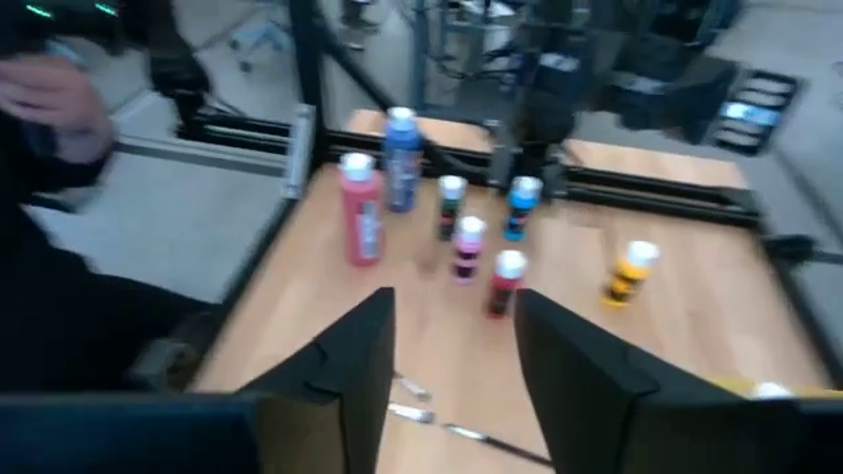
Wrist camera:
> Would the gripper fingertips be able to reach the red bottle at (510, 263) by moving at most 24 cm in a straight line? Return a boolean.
False
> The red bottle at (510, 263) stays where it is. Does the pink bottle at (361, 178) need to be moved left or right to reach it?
Right.
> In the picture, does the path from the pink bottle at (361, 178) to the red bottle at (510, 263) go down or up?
Down.
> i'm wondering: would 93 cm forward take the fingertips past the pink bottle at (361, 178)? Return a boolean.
True
